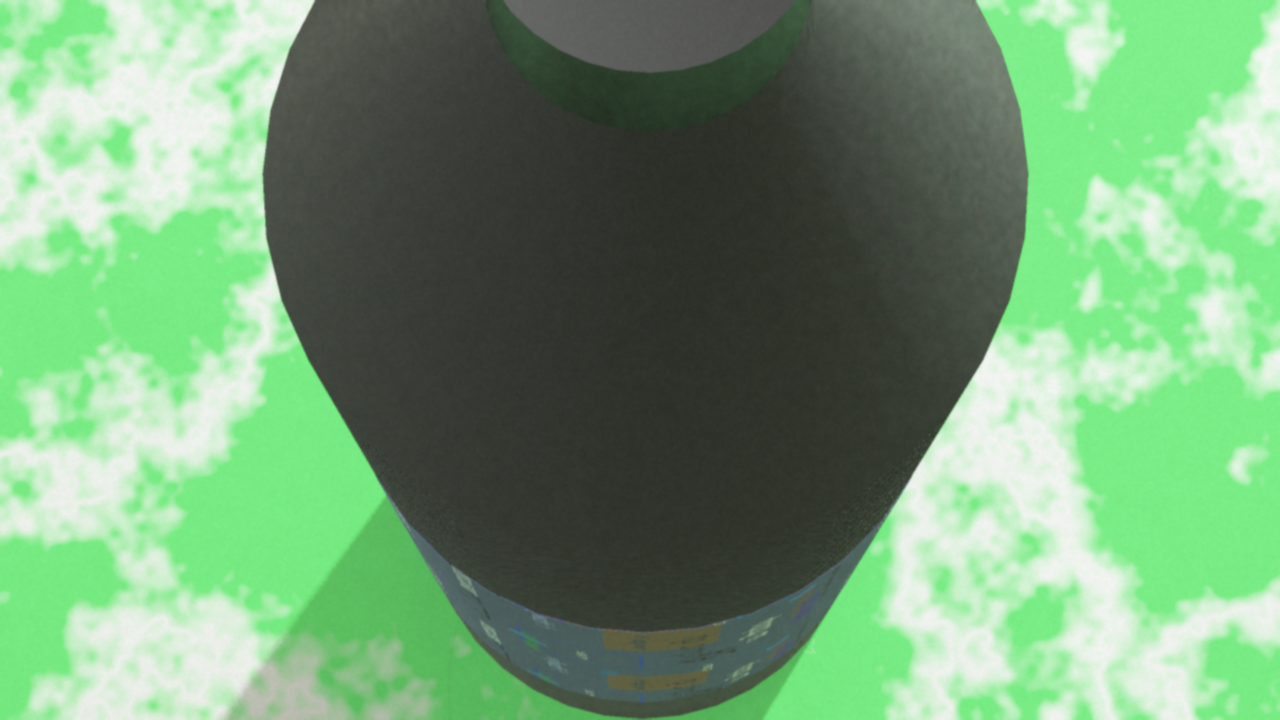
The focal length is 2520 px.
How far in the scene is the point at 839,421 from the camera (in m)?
0.271

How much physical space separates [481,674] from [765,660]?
0.080m

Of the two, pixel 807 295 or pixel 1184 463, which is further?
pixel 1184 463

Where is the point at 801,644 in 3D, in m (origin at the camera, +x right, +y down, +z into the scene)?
(0.032, 0.056, 0.493)

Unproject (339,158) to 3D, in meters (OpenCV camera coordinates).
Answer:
(-0.032, -0.021, 0.268)

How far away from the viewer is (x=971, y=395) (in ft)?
1.709

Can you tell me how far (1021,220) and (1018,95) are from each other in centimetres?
25.5

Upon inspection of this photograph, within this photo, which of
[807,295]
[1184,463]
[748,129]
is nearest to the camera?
[748,129]

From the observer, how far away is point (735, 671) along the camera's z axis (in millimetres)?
442

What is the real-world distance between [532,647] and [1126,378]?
0.550 feet

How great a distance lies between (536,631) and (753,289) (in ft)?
0.468

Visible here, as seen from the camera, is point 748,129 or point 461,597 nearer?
point 748,129

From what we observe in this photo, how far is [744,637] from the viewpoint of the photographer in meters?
0.386

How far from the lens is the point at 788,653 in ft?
1.569

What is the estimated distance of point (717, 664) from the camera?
41.7 centimetres

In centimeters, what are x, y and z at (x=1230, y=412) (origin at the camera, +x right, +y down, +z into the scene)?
(12.2, 1.1, 52.0)

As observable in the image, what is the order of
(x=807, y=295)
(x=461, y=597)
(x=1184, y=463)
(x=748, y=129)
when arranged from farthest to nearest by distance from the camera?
(x=1184, y=463) > (x=461, y=597) > (x=807, y=295) > (x=748, y=129)

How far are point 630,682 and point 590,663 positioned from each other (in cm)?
2.6

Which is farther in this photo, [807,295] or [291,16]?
[291,16]

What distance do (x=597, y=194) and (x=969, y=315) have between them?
5.9cm

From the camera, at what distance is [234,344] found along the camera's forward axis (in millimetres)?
523

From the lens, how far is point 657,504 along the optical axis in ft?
0.895

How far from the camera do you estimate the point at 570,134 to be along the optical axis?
23.0 centimetres
